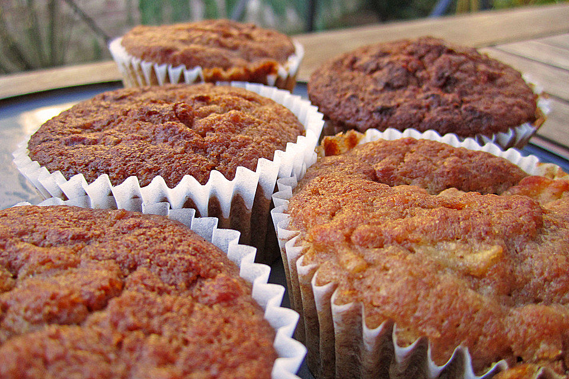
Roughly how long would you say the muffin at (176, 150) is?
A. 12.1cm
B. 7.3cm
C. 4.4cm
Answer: B
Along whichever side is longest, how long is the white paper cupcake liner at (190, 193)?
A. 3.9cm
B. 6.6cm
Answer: B
